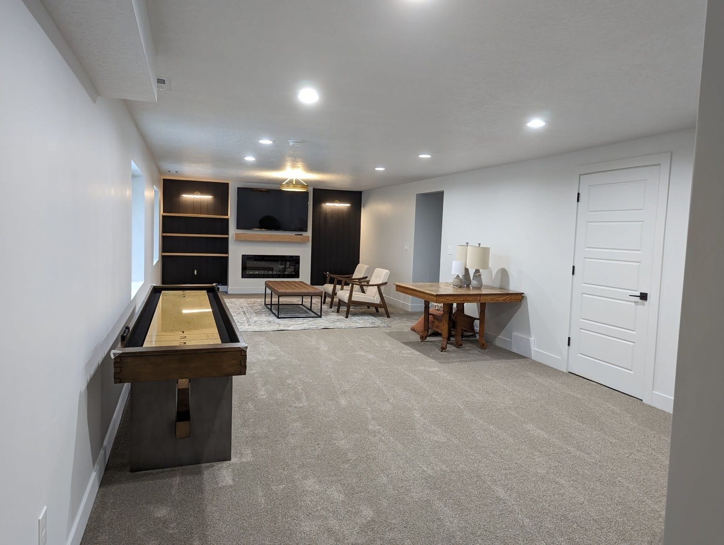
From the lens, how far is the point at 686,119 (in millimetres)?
3543

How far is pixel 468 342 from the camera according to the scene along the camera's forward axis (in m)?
6.27

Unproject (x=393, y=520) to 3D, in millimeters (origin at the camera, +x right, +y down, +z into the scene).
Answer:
(157, 1224, 2312)

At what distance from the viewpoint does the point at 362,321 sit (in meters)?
7.43

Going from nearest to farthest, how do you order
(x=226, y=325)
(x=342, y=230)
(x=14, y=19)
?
(x=14, y=19) < (x=226, y=325) < (x=342, y=230)

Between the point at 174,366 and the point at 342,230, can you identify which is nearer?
the point at 174,366

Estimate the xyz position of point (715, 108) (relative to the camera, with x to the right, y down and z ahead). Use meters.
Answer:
(0.62, -0.29, 0.82)

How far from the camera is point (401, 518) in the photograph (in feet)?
7.64

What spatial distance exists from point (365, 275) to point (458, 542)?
753cm

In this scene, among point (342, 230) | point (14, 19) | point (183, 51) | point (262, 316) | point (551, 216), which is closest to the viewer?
point (14, 19)

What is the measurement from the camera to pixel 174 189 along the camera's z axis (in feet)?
31.1

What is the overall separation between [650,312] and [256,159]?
16.4 feet

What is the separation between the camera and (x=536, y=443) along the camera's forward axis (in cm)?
325

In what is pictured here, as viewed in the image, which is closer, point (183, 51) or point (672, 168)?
point (183, 51)

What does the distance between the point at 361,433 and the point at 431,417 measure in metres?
0.65

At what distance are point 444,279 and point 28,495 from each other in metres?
6.47

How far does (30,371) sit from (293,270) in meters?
8.95

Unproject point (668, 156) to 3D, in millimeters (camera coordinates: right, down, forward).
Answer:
(2620, -993, 4012)

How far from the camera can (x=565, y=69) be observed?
260 cm

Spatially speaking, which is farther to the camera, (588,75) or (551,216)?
(551,216)

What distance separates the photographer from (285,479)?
2.66 m

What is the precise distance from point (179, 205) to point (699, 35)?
9.09m

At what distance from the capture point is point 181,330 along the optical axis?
120 inches
